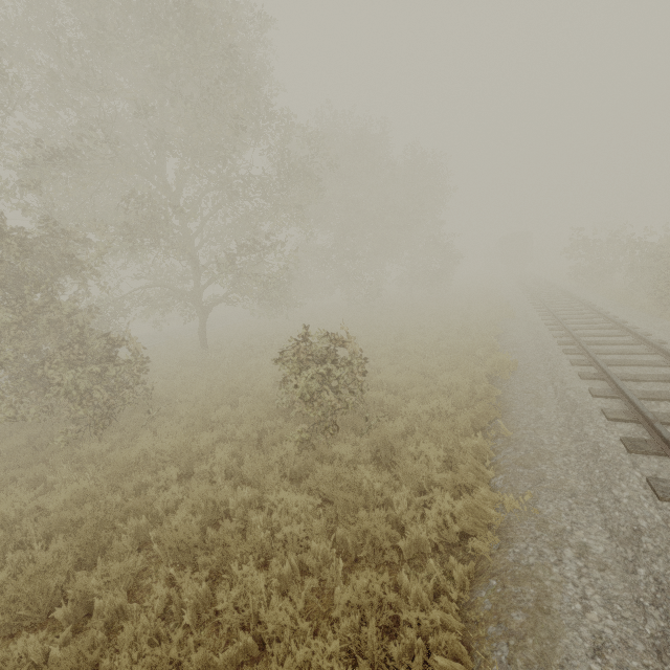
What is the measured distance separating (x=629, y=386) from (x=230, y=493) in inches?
318

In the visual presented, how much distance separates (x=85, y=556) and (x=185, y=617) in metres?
2.19

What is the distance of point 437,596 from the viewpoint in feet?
12.5

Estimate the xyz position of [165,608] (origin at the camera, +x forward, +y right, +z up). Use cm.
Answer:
(405, -204, -331)

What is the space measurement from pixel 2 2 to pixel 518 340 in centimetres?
2102

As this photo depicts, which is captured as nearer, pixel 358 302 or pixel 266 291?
pixel 266 291

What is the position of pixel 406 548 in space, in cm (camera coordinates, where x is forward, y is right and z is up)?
(434, 93, -276)

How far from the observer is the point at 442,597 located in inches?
138

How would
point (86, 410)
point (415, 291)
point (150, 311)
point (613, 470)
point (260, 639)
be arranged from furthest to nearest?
point (415, 291)
point (150, 311)
point (86, 410)
point (613, 470)
point (260, 639)

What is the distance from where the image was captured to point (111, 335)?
28.5 ft

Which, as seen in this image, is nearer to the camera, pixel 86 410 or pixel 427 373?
pixel 86 410

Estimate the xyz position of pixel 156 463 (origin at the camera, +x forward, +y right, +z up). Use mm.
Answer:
(7000, -3730, -2680)

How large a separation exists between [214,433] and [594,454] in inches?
270

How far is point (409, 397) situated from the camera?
8.75 meters

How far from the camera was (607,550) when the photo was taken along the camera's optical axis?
3.52 m

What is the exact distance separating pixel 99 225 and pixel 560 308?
19008mm

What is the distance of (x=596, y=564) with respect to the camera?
338 centimetres

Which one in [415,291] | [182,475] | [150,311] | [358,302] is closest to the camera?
[182,475]

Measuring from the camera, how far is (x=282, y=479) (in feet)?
18.9

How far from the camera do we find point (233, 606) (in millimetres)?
3957

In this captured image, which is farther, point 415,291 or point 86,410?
point 415,291

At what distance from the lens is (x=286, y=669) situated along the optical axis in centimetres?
283
